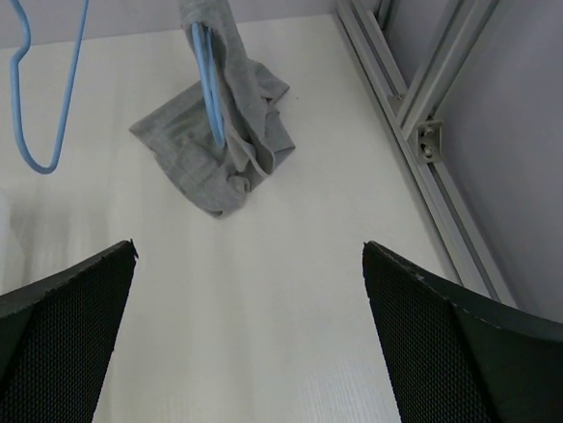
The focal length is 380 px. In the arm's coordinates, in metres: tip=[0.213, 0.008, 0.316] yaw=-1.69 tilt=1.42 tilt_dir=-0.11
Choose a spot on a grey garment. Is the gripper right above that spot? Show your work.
Grey garment: pixel (214, 176)
Going straight down, the gripper lands at: (258, 360)
Gap right in the picture: about -0.057 m
Gap up in the picture: about 0.223 m
Picture right, in the arm's axes = (cos(yaw), sin(yaw)) = (cos(-1.69), sin(-1.69)) = (-0.119, -0.993)
Picture up, in the arm's axes = (-sin(yaw), cos(yaw)) = (0.993, -0.119)
Move = gap right * picture right + gap up * picture up = -0.057 * (-0.119, -0.993) + 0.223 * (0.993, -0.119) = (0.228, 0.030) m
New position = tip + move = (0.213, 0.008) + (0.228, 0.030) = (0.441, 0.038) m
Length of the move = sqrt(0.228^2 + 0.030^2) = 0.230 m
Lined up (within 0.02 m)? 0.230 >= 0.02, so no
